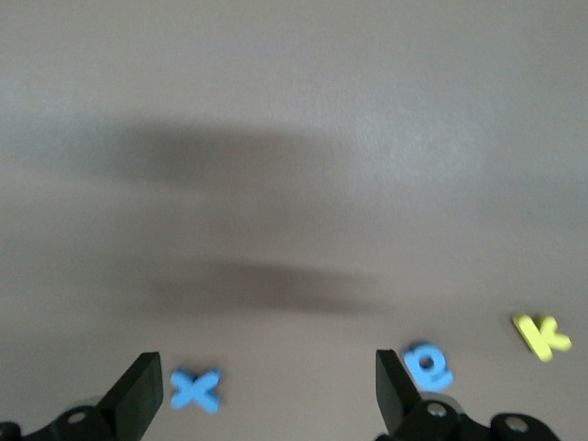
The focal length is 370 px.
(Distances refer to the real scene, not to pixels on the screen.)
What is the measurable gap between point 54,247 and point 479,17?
28.4 cm

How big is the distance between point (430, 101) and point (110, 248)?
21.1 cm

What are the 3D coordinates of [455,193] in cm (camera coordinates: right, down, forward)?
(9.7, -1.6, 21.8)

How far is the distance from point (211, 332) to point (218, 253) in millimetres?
53

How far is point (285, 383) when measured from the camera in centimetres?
24.3

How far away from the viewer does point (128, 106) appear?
0.209 m

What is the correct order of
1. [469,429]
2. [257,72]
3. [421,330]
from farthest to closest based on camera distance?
[421,330] → [257,72] → [469,429]

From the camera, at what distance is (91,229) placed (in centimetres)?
22.3

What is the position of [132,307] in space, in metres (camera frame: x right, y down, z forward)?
(-0.104, 0.056, 0.233)

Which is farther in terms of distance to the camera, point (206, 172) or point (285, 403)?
point (285, 403)

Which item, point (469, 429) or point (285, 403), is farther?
point (285, 403)

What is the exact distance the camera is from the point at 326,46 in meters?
0.203

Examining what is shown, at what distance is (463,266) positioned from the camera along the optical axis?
0.226 m

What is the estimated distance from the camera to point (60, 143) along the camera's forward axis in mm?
213

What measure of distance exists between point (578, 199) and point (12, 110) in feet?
1.111

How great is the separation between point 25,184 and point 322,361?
0.707ft

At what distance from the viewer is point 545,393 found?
24.3 centimetres

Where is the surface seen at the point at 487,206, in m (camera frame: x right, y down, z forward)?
(0.117, -0.008, 0.219)

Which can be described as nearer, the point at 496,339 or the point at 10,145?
the point at 10,145

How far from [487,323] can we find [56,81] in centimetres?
30.0

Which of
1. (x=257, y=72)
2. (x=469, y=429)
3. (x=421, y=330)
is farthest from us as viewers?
(x=421, y=330)

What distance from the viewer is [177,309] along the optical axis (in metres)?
0.233

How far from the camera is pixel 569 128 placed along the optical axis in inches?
8.28
